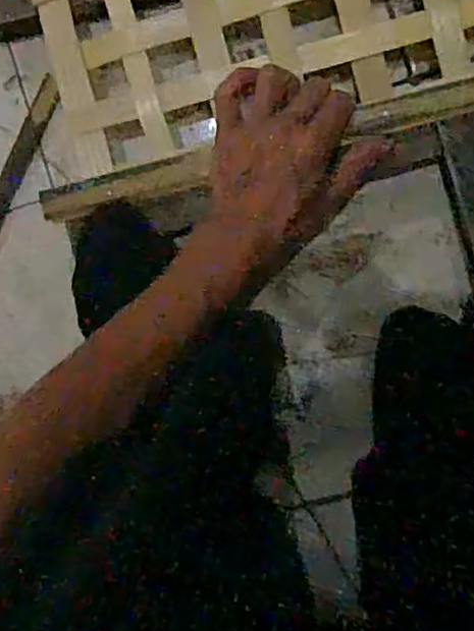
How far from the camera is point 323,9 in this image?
0.477 m

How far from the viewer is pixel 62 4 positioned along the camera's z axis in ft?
1.590

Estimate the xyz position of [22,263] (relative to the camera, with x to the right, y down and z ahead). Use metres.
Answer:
(-0.186, -0.047, 0.583)

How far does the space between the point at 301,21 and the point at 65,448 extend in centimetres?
32.9

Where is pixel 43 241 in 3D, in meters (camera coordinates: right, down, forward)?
(-0.170, -0.066, 0.587)

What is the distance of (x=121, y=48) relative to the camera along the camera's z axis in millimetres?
490

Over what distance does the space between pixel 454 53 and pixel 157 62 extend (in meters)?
0.210

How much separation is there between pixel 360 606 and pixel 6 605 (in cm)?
22.4

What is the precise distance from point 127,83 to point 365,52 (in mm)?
173

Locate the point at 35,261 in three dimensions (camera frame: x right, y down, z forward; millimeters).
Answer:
(-177, -49, 590)

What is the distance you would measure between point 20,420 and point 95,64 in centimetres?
26.7

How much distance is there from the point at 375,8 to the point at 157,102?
169 millimetres

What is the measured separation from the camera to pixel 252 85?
46.3 centimetres

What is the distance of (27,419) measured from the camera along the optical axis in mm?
394

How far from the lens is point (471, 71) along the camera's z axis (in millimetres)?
479

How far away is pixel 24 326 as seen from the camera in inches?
23.66

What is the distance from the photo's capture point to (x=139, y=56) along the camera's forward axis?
1.614 ft

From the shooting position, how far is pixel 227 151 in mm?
469
